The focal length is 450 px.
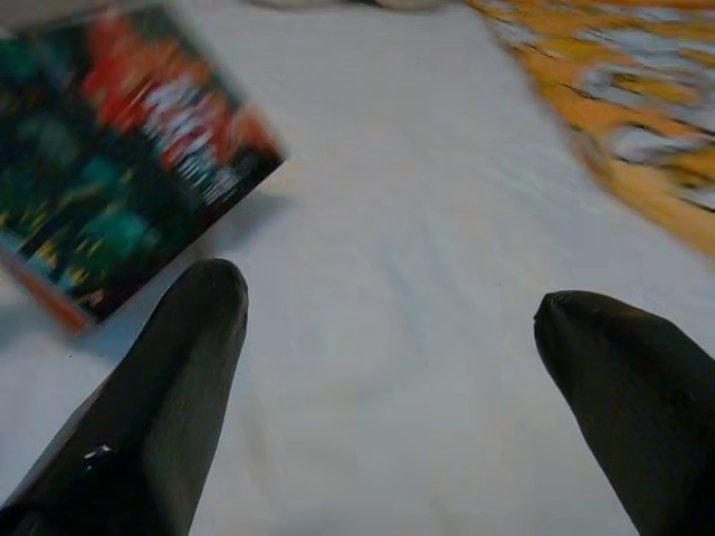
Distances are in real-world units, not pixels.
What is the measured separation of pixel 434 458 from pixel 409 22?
2.927ft

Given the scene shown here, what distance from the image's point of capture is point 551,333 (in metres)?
0.10

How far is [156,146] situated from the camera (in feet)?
0.93

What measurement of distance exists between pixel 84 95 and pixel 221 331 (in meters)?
0.24

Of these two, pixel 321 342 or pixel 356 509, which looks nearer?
pixel 356 509

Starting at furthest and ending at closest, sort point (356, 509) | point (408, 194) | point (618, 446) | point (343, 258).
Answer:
point (408, 194) → point (343, 258) → point (356, 509) → point (618, 446)

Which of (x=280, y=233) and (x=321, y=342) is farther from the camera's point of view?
(x=280, y=233)

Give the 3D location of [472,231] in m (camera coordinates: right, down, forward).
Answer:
(0.094, -0.028, 0.368)

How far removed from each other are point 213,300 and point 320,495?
0.18 m

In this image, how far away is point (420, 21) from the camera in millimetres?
914

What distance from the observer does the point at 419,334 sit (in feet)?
0.94

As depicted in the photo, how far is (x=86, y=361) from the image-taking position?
0.849ft

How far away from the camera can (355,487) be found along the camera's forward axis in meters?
0.23

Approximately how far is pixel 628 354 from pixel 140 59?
0.31 metres

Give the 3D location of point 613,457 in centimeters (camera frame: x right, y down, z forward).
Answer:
(4.5, 3.3, 7.8)

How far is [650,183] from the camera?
1.363 ft

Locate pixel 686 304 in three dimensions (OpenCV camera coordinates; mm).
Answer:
(227, 26, 311)

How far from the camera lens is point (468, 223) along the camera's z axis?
1.233 ft

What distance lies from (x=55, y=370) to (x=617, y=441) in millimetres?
277

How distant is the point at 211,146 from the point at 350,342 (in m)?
0.16

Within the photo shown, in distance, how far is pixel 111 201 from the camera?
26.2 centimetres

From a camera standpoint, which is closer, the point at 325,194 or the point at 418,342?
the point at 418,342

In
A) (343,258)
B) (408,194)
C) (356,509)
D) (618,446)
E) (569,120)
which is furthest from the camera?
(569,120)
